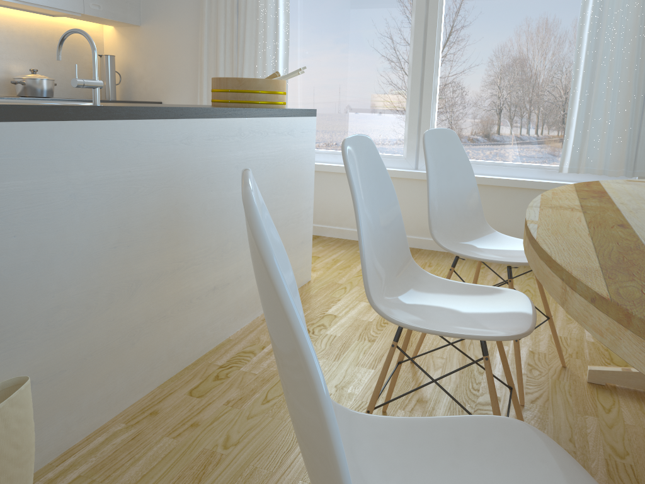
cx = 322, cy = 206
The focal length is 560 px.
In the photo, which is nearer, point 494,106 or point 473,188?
point 473,188

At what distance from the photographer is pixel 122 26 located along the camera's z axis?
4.60m

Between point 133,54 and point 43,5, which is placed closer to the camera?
point 43,5

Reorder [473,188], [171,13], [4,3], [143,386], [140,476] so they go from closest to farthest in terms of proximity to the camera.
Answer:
[140,476] < [143,386] < [473,188] < [4,3] < [171,13]

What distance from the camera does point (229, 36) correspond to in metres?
4.17

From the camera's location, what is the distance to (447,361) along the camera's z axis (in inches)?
86.3

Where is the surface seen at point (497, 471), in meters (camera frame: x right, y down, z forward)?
(0.26, 0.39, 0.82)

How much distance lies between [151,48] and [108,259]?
10.9ft

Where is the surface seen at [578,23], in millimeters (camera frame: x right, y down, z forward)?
(1579, -1133, 3438)

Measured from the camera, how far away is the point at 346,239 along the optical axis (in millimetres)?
4130

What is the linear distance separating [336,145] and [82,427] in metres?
2.89

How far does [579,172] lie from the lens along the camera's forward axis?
3.40m

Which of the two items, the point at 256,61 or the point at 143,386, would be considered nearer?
the point at 143,386

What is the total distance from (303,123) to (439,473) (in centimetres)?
219

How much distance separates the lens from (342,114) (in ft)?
13.5

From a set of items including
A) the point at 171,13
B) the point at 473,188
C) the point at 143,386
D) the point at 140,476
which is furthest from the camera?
the point at 171,13

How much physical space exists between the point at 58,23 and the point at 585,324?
447 cm

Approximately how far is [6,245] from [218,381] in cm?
92

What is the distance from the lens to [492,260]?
75.0 inches

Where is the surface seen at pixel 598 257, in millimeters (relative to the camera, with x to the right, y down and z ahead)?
(489, 90, 986)

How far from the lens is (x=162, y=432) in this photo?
166 centimetres

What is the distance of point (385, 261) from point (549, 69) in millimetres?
2562

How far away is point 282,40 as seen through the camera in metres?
4.03
